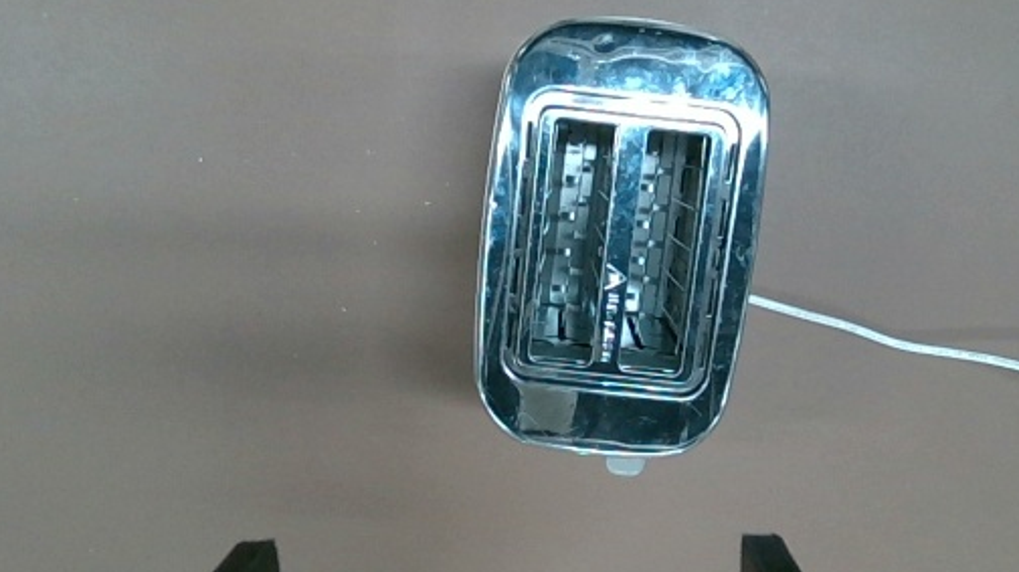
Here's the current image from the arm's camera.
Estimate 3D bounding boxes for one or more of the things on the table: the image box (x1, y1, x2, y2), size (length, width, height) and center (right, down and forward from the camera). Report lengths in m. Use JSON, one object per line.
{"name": "silver metal toaster", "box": [475, 18, 768, 473], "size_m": [0.253, 0.152, 0.182], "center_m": [0.066, -0.032, 0.524]}

